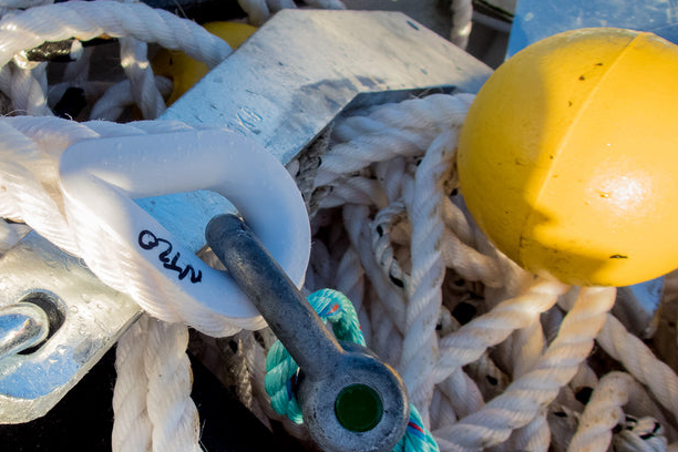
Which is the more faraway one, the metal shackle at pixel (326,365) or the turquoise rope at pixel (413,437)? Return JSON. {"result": "turquoise rope"}
